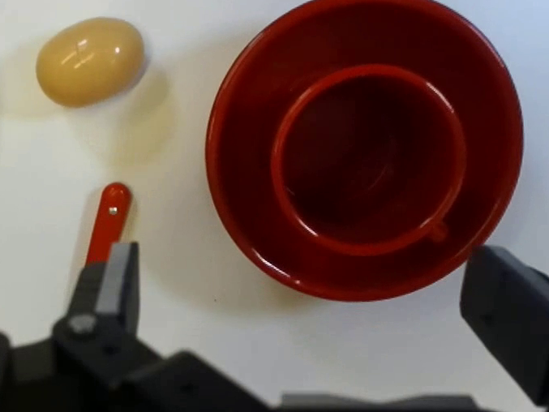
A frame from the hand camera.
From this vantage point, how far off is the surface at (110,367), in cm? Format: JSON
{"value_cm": 10.0}
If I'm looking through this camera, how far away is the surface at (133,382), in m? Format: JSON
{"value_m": 0.091}
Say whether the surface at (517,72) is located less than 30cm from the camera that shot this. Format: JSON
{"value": false}
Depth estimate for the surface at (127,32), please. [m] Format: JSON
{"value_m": 0.317}
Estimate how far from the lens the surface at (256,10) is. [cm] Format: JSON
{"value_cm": 35.1}
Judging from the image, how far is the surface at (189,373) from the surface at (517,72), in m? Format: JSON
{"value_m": 0.340}
